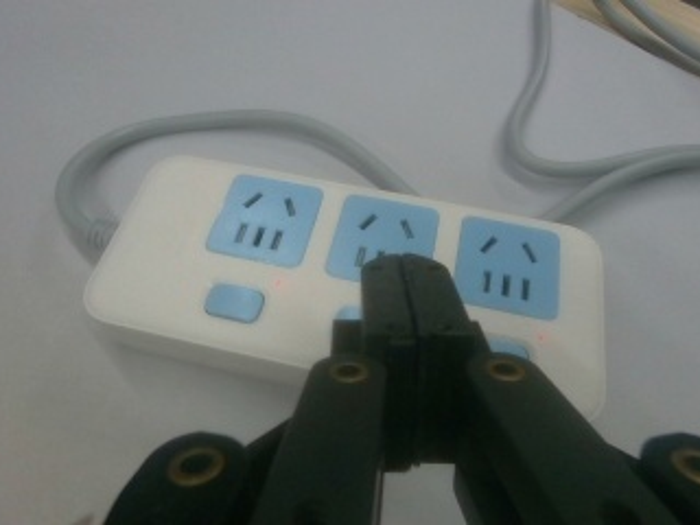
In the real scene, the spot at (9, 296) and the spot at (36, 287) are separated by 1.0 centimetres, point to point.
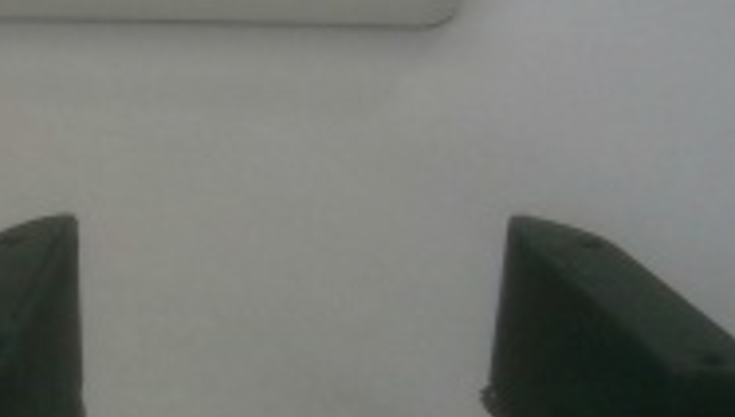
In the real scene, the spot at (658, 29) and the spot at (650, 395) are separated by 19.8 centimetres, point to point.
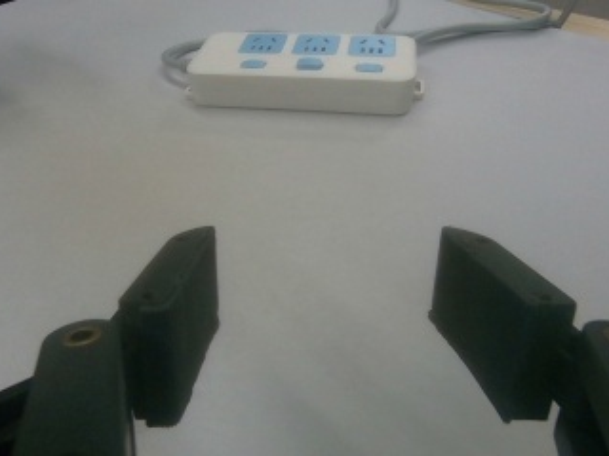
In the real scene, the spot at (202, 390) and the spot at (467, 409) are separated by 10.9 centimetres, point to point.
